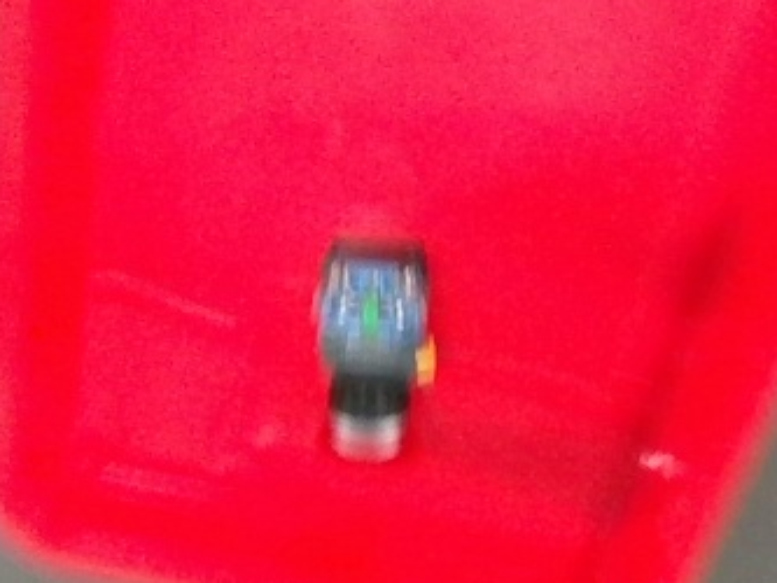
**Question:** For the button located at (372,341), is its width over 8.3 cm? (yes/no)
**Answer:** no

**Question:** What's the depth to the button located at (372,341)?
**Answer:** ~28.5 cm

